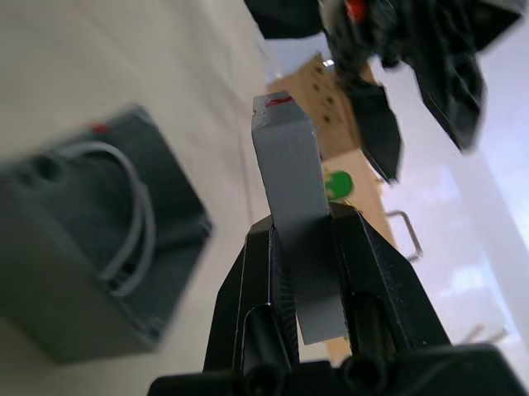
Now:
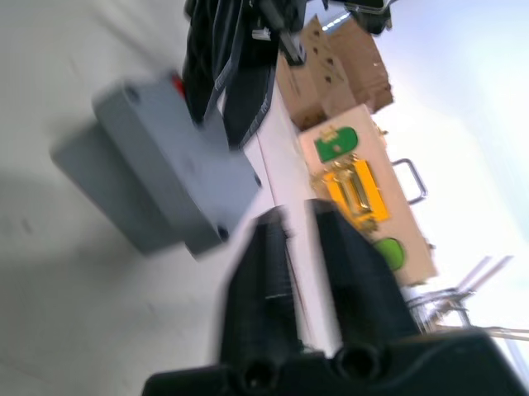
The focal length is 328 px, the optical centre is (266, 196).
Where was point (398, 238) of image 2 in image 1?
hidden
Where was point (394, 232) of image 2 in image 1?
hidden
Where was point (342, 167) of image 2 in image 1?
hidden
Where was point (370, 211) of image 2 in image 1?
hidden
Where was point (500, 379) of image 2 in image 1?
on the gripper
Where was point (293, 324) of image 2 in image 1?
on the gripper
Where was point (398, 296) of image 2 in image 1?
on the gripper
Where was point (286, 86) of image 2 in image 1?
hidden
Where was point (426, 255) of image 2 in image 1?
hidden
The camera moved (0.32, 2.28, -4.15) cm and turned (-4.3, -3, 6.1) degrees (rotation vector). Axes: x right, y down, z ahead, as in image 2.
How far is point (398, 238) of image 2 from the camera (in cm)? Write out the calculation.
In image 1: hidden, so can't triangulate
Estimated depth ~ 45.1 cm
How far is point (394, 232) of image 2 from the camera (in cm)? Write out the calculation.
In image 1: hidden, so can't triangulate
Estimated depth ~ 45.5 cm
